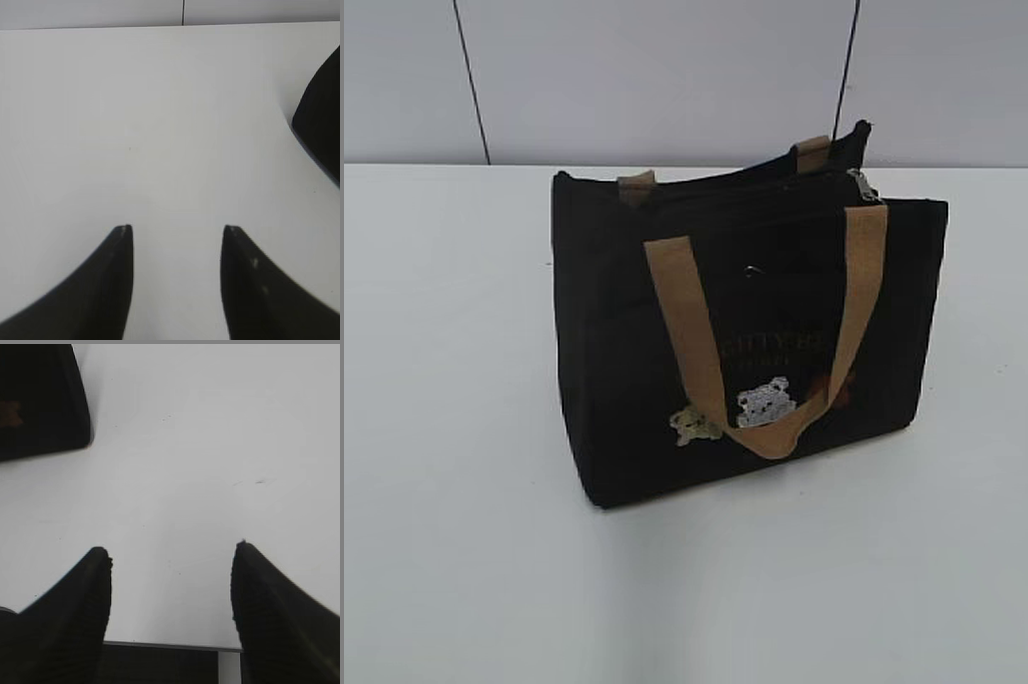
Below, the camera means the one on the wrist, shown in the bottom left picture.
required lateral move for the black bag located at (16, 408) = left
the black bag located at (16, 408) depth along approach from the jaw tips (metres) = 0.258
